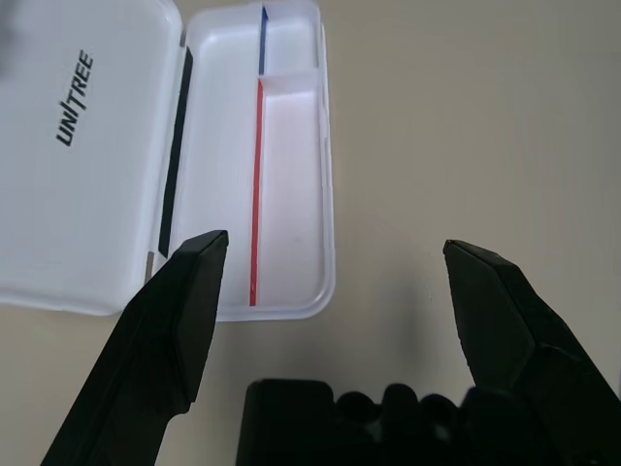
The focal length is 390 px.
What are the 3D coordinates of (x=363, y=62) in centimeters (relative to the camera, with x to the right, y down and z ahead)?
(3.3, -10.3, 22.8)

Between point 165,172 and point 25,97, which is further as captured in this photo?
point 165,172

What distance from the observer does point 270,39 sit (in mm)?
240

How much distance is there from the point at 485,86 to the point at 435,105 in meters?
0.031

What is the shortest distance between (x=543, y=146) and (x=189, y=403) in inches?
7.83

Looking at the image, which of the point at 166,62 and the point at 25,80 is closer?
the point at 25,80

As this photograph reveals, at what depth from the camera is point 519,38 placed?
0.220 m

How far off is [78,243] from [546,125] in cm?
23.4

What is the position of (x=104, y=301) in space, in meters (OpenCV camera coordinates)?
(-0.091, 0.030, 0.170)

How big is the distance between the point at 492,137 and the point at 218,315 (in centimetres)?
16.5

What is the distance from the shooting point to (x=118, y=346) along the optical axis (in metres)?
0.073

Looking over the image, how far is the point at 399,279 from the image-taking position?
17.5 centimetres

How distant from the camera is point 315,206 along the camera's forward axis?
0.633 ft

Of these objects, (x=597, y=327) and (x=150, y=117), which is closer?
(x=597, y=327)

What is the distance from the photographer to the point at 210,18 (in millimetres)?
250

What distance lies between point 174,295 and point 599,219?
18.8 centimetres

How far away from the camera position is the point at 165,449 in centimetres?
16.4

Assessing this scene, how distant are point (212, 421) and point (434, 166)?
16.0cm

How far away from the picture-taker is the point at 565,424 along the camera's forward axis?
6.9 centimetres

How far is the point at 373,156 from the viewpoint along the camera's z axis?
0.656 feet

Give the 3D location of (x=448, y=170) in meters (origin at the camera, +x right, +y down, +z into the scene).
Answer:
(0.071, -0.033, 0.193)
